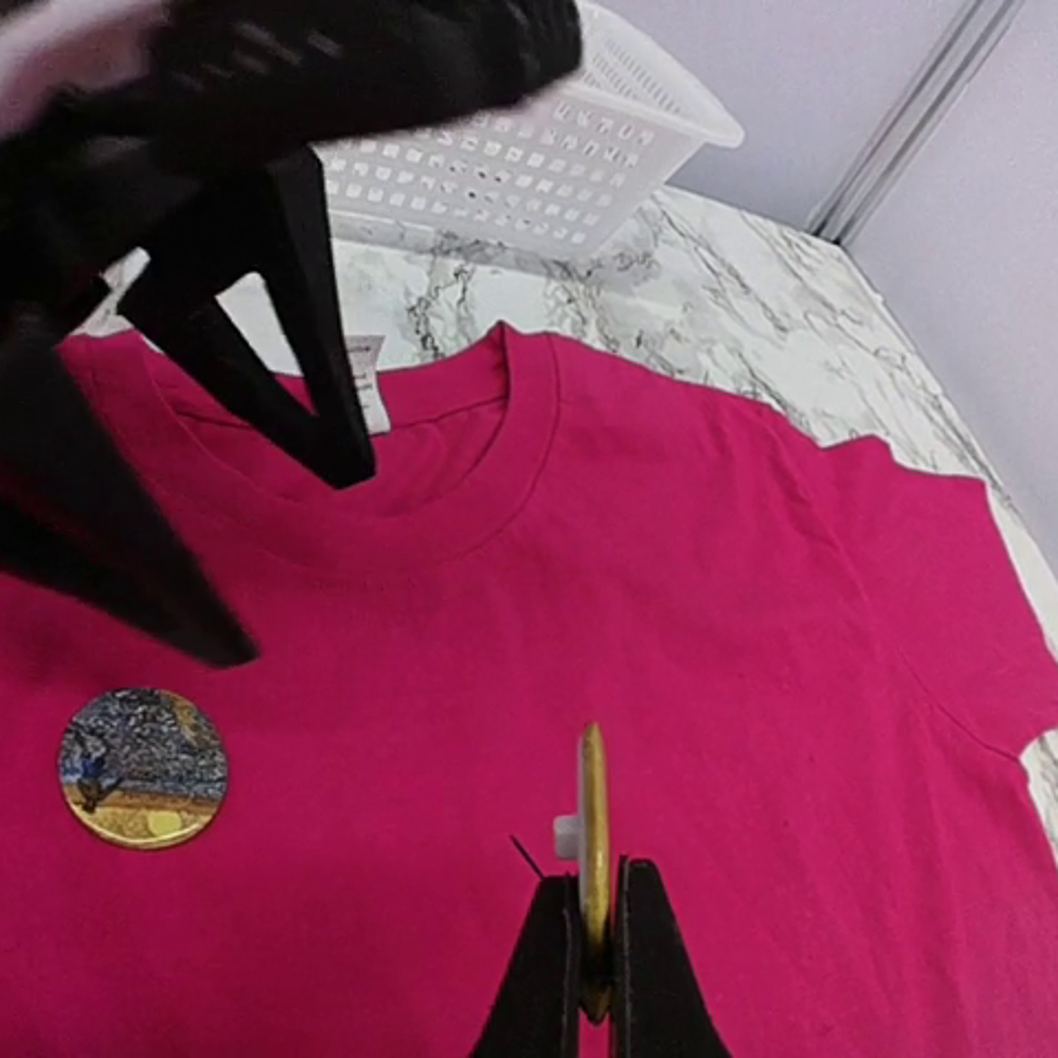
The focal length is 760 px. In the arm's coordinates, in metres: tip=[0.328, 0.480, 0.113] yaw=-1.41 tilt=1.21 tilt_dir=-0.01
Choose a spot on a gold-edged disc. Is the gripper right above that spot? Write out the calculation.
Gold-edged disc: pixel (596, 807)
Spot straight below the gripper: (414, 980)
Gap right in the image ≈ -0.004 m
Gap up in the image ≈ 0.009 m
Image right, in the arm's axes = (cos(yaw), sin(yaw)) = (cos(-1.41), sin(-1.41)) = (0.160, -0.987)
Image up, in the arm's axes = (-sin(yaw), cos(yaw)) = (0.987, 0.160)
Move = gap right × image right + gap up × image up = -0.004 × (0.160, -0.987) + 0.009 × (0.987, 0.160) = (0.008, 0.005) m
Goal = tip + move = (0.328, 0.480) + (0.008, 0.005) = (0.336, 0.485) m
Length of the move = √(0.008² + 0.005²) = 0.009 m
Lined up (within 0.02 m)? 0.009 < 0.02, so yes
